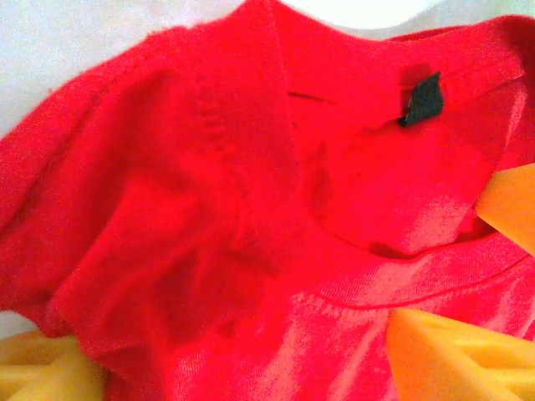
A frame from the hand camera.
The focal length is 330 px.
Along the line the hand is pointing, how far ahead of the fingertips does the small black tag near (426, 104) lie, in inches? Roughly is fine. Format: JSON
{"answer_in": 2}

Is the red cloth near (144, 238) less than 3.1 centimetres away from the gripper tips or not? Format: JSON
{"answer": false}

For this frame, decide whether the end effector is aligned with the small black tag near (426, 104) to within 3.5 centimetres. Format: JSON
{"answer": false}

